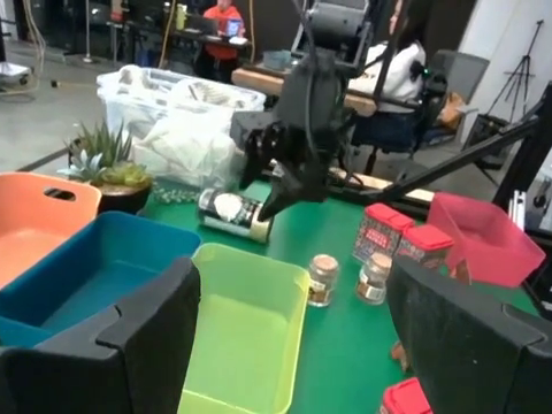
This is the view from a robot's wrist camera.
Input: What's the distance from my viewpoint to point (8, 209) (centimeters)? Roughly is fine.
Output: approx. 44cm
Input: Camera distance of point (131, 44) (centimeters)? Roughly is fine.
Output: approx. 412cm
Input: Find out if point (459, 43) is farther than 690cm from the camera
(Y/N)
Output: N
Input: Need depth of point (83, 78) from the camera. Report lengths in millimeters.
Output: approx. 4619mm
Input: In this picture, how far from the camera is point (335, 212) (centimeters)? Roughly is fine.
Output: approx. 72cm
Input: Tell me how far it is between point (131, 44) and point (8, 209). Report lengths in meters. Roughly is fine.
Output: approx. 4.31m
